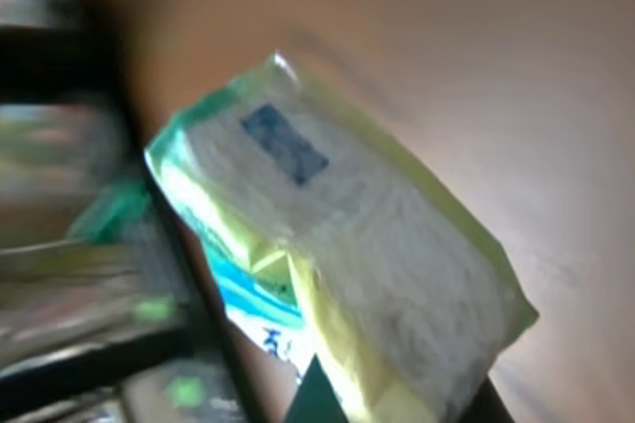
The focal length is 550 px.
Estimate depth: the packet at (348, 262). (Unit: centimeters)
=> 7.5 cm
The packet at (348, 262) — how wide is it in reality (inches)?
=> 1.1 in
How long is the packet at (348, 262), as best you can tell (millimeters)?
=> 59 mm
